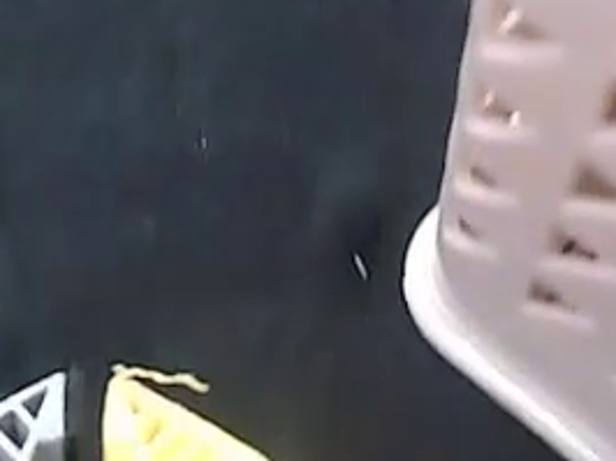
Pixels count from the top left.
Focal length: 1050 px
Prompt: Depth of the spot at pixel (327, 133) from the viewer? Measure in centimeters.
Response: Approximately 20.8 cm.

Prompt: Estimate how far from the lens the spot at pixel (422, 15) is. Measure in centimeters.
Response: 22.1 cm or so.

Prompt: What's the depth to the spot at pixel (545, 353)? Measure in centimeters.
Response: 17.1 cm, roughly.

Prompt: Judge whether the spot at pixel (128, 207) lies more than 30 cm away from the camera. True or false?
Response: false

